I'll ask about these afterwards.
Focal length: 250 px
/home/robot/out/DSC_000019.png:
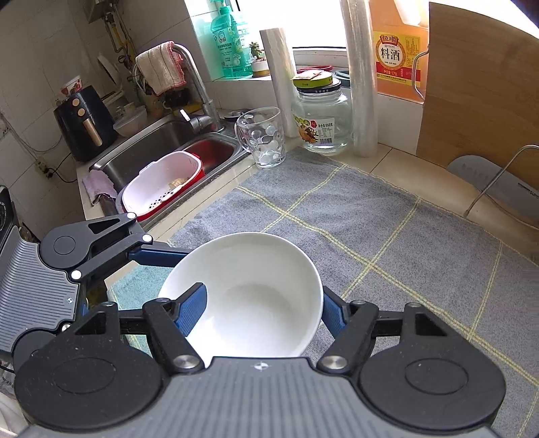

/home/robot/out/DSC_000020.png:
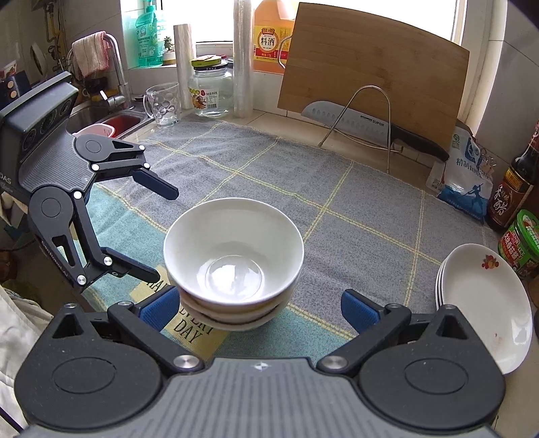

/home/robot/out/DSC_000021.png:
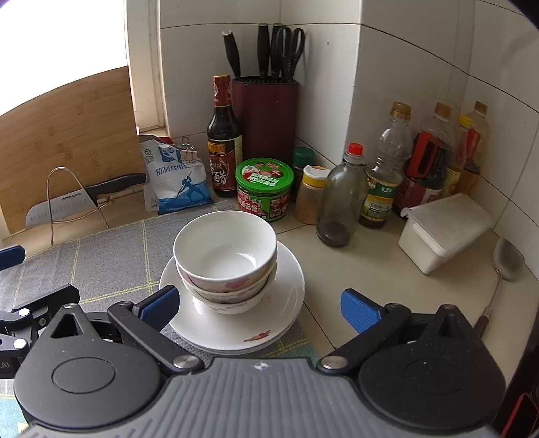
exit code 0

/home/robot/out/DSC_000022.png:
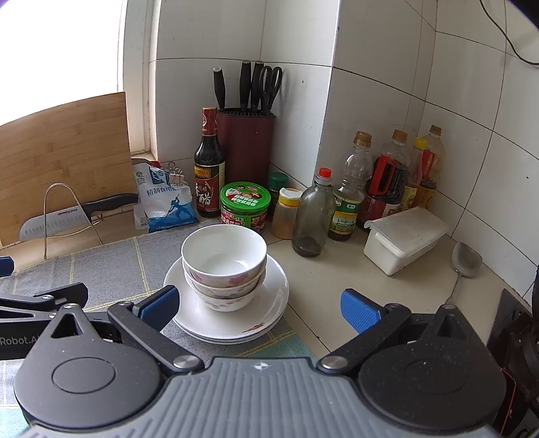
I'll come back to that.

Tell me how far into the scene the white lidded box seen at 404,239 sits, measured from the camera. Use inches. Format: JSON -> {"value_in": 17.1}
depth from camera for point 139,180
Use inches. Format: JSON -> {"value_in": 19.1}
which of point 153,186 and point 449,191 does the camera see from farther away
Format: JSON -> {"value": "point 449,191"}
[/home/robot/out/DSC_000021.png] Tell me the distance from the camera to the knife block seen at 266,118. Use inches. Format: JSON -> {"value_in": 17.2}
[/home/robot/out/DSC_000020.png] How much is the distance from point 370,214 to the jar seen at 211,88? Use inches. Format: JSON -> {"value_in": 17.3}
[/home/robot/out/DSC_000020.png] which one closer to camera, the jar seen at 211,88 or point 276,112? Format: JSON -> {"value": "jar seen at 211,88"}
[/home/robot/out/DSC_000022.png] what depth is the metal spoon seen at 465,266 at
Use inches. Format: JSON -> {"value_in": 18.6}
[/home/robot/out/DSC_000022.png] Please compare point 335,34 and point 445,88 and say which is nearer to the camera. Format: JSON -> {"value": "point 335,34"}
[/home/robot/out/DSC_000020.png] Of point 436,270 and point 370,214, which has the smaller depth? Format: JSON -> {"value": "point 436,270"}
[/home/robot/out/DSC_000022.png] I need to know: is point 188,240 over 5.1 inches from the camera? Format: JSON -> {"value": true}
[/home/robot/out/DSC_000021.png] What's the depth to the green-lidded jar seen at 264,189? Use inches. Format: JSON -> {"value_in": 15.8}
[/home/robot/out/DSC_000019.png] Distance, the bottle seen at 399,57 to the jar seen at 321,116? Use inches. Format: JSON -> {"value_in": 7.2}
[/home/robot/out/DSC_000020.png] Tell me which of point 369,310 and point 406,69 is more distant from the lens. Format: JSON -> {"value": "point 406,69"}
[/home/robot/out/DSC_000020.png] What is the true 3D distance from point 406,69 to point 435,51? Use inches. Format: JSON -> {"value_in": 3.2}
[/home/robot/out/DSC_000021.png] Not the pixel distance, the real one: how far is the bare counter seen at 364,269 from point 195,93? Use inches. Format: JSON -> {"value_in": 18.3}
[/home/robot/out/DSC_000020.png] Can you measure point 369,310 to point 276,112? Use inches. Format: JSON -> {"value_in": 22.8}
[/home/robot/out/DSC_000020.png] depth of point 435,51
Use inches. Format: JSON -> {"value_in": 11.1}
